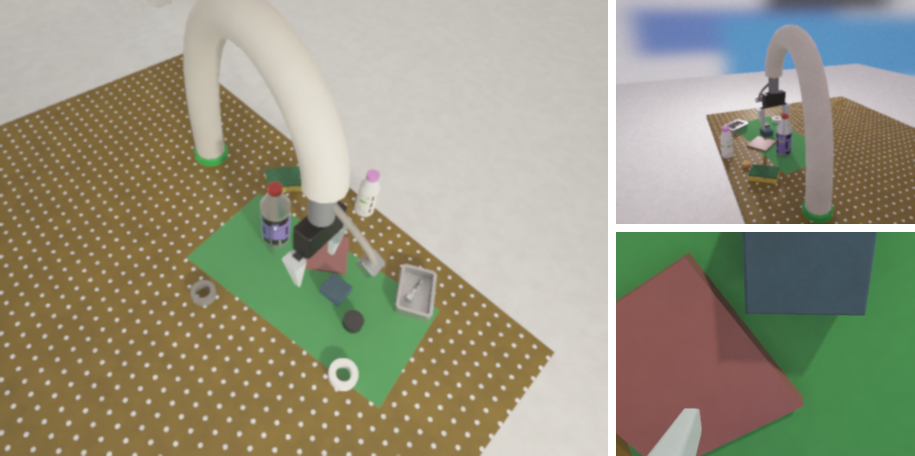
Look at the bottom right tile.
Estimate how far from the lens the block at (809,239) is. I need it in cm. approximately 12.9 cm
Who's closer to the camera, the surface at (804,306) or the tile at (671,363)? the surface at (804,306)
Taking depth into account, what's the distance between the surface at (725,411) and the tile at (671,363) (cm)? approximately 4.0 cm
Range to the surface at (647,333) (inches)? approximately 7.0 in
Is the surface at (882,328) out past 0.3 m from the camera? nope
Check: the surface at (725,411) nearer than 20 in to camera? yep
